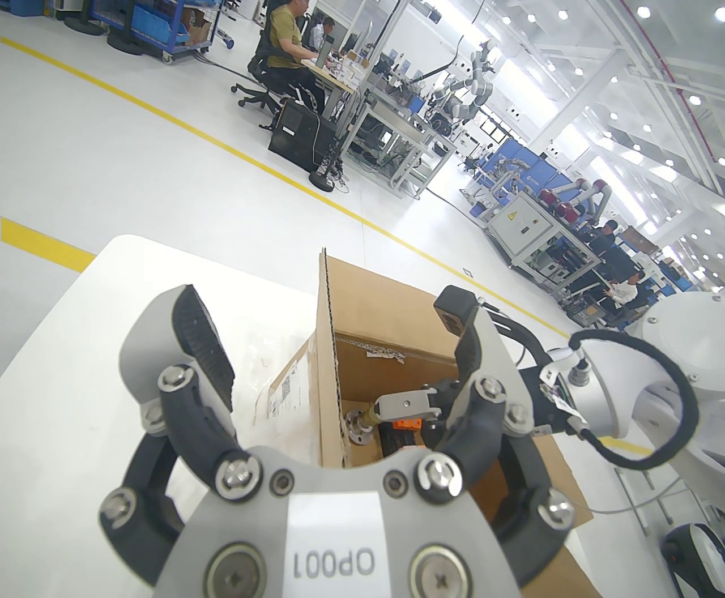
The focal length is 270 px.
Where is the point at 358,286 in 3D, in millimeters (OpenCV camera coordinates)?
(19, -12, 391)

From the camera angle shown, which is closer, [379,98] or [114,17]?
[114,17]

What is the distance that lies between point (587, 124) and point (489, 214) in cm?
369.6

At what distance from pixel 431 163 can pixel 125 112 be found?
12.770 ft

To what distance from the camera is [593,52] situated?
15.279ft

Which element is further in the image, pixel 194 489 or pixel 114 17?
pixel 114 17

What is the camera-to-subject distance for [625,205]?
5812 mm

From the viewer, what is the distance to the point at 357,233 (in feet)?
7.545

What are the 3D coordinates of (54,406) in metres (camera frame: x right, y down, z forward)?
(-0.305, 0.119, 0.261)

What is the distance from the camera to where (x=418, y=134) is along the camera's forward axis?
129.32 inches

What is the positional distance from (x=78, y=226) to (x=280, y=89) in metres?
2.403

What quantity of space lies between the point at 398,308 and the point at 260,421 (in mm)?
247

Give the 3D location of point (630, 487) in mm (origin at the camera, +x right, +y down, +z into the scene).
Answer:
(2404, 1624, 2022)

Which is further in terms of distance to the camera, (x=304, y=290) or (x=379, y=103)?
(x=379, y=103)

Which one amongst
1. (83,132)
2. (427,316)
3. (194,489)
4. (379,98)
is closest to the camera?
(194,489)

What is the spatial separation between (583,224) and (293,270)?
4.989 metres

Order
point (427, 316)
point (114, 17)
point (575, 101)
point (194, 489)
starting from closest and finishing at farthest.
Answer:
1. point (194, 489)
2. point (427, 316)
3. point (114, 17)
4. point (575, 101)

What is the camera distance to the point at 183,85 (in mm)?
2341

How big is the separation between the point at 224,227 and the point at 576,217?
514.0cm

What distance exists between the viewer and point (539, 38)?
5134 millimetres

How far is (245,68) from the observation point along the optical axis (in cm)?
357.6

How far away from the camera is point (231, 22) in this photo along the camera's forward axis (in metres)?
4.915

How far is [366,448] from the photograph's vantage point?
16.42 inches
